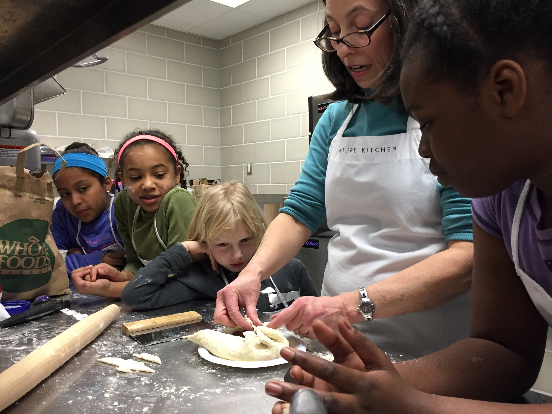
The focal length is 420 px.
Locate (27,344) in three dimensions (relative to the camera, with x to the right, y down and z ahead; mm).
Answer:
(-566, 314, 951)

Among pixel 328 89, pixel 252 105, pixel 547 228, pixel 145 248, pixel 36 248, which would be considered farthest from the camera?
pixel 252 105

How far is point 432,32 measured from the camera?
464 mm

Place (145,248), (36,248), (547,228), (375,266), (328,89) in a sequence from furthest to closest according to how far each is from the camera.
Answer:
(328,89) > (145,248) > (36,248) > (375,266) > (547,228)

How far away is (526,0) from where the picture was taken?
0.41m

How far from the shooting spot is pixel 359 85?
1.02 m

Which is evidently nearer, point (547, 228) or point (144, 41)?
point (547, 228)

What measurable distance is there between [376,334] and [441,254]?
0.91 feet

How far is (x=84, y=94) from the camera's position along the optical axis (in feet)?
9.94

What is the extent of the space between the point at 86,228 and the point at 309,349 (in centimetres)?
141

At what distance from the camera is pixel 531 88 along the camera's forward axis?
42cm

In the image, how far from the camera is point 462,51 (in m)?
0.44

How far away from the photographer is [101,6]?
18.9 inches

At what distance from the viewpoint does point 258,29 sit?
341 centimetres

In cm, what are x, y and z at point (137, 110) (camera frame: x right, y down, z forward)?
(-109, -76, 328)

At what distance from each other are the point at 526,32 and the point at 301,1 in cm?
289

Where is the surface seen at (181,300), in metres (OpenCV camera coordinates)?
(-0.30, 0.30, 1.33)

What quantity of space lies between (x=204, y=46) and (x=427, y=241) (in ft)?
10.5

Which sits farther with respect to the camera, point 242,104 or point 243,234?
point 242,104

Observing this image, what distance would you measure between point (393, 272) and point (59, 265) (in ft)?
3.57

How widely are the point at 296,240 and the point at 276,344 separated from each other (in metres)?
0.39

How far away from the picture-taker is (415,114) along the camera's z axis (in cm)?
51
